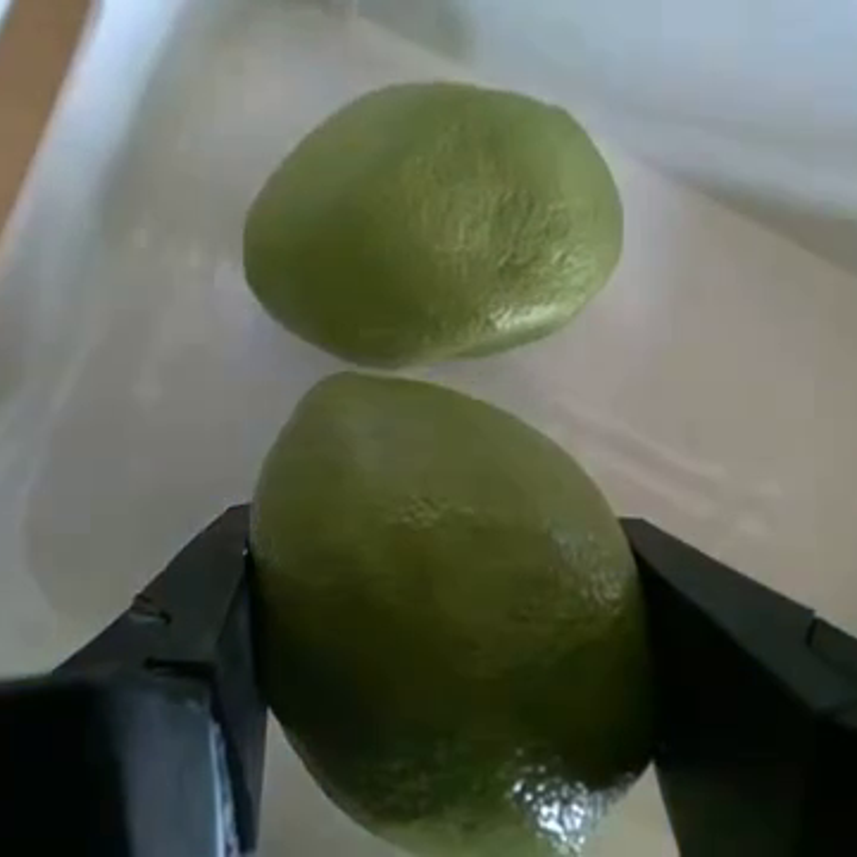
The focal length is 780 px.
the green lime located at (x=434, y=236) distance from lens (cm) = 11
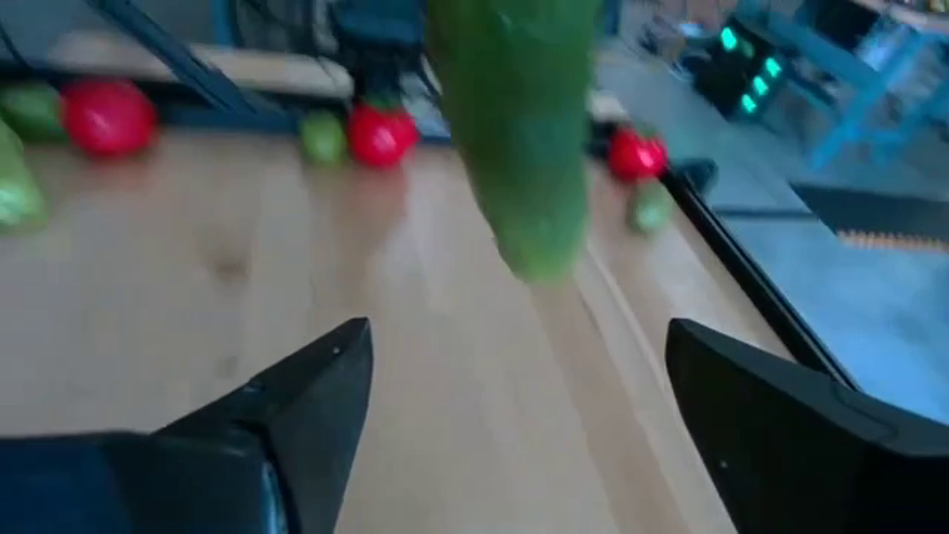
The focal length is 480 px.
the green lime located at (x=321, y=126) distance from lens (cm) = 49
